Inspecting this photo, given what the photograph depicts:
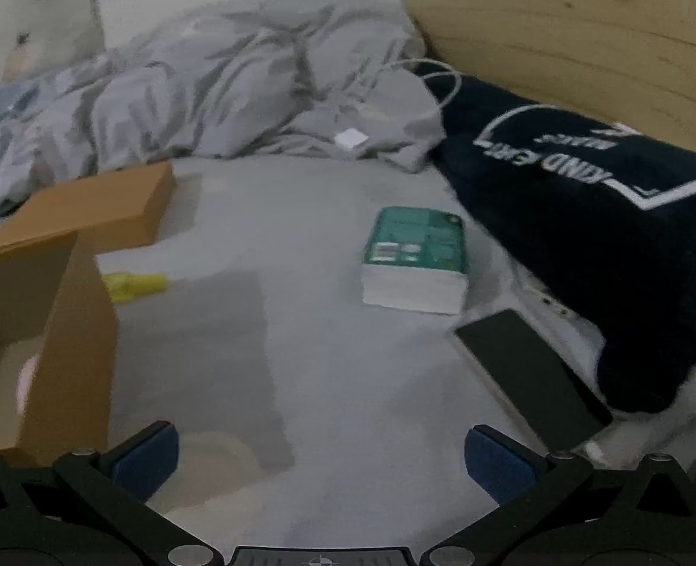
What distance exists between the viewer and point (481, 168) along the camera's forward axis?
2.061ft

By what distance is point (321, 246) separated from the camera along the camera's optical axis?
1.764ft

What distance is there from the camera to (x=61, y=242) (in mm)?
355

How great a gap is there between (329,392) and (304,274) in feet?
0.57

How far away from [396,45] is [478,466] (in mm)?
1044

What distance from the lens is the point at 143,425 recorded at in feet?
1.04

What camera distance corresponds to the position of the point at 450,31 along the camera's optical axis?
43.57 inches

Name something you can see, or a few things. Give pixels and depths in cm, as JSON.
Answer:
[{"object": "rumpled grey-blue quilt", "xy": [162, 95], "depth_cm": 85.8}, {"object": "flat closed brown cardboard box", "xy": [90, 214], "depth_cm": 56.7}, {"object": "grey-sheeted bed", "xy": [327, 232], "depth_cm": 57.0}, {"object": "green-topped white tissue pack", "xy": [413, 261], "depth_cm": 40.4}, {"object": "pale wooden headboard", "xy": [624, 42], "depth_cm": 59.1}, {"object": "black flat phone", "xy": [529, 374], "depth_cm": 34.4}]

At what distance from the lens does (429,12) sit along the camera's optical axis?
1.17 metres

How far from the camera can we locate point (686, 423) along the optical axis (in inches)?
11.76

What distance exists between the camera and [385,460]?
290 mm

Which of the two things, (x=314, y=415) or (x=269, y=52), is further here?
(x=269, y=52)

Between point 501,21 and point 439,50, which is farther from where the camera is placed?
point 439,50

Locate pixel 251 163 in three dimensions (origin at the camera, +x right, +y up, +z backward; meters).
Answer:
(-0.184, 0.233, -0.828)

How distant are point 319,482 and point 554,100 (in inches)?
34.56

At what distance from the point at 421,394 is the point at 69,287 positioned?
0.29 m

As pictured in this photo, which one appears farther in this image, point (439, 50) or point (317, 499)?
point (439, 50)

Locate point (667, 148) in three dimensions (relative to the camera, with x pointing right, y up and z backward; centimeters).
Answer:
(37.2, 16.4, -40.5)
